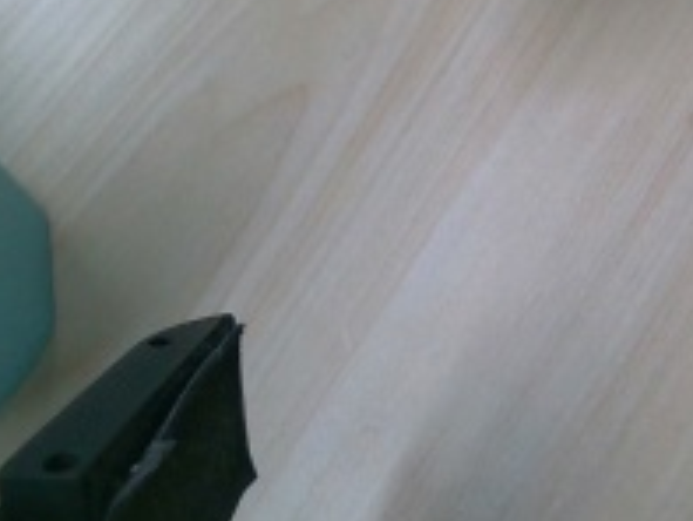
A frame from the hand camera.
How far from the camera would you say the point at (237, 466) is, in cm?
about 10 cm
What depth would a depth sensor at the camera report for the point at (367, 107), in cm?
about 19 cm
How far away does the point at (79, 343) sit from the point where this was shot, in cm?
about 18 cm
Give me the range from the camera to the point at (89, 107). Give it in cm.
about 20 cm
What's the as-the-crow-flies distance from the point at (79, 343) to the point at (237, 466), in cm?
about 9 cm
